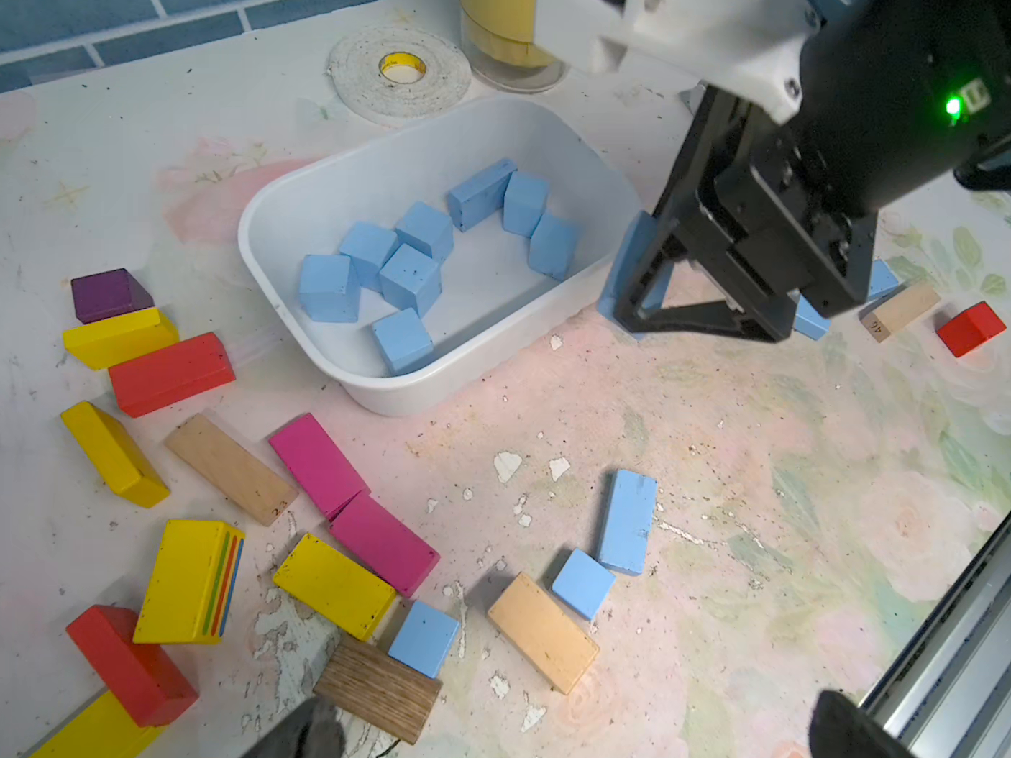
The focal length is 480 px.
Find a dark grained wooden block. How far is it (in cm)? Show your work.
Pixel: (369, 684)
Endpoints: (329, 663), (428, 714)
Size in the image = sqrt((428 - 329)**2 + (714 - 663)**2) = 111 px
Physical size ~ 5.8 cm
Depth = focal length * physical size / size in the image = 480 * 5.8 / 111 = 25.1 cm
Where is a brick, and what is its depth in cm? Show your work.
Pixel: (134, 669)
Endpoints: (89, 608), (174, 718)
Size in the image = sqrt((174 - 89)**2 + (718 - 608)**2) = 139 px
Physical size ~ 6.6 cm
Depth = focal length * physical size / size in the image = 480 * 6.6 / 139 = 22.8 cm
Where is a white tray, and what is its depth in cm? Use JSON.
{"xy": [508, 123], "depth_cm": 35.7}
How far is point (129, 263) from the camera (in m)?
0.336
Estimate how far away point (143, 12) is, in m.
0.402
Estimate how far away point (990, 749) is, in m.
0.308
